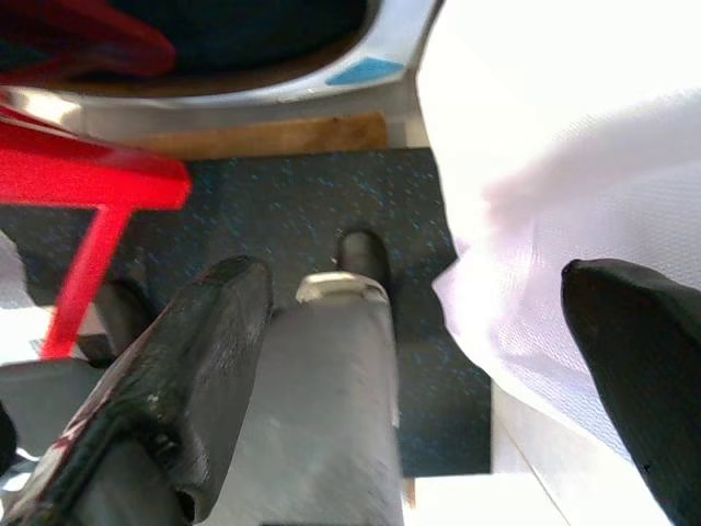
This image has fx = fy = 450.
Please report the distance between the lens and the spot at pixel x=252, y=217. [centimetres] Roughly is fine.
Roughly 63 centimetres from the viewpoint.
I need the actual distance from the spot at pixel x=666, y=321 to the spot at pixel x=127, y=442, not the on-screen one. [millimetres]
79 millimetres or so.
